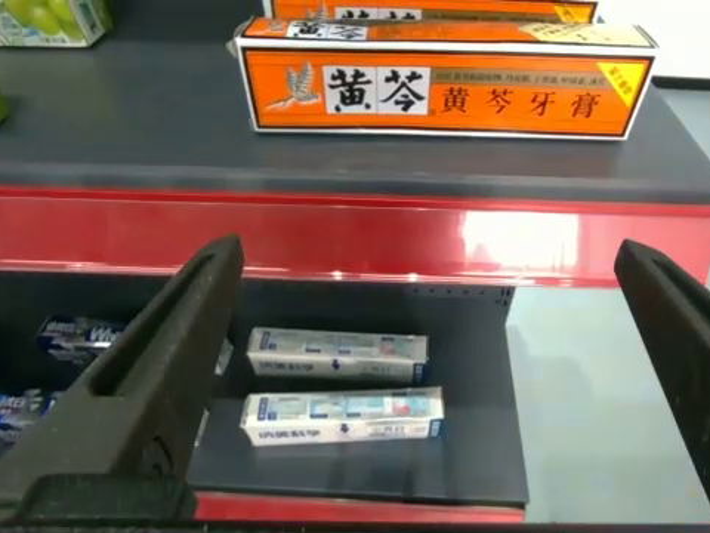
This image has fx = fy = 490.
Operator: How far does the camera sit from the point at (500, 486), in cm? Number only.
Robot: 54.2
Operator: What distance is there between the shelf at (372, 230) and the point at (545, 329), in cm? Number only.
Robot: 148.4
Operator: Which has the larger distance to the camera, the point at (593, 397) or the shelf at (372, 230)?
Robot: point at (593, 397)
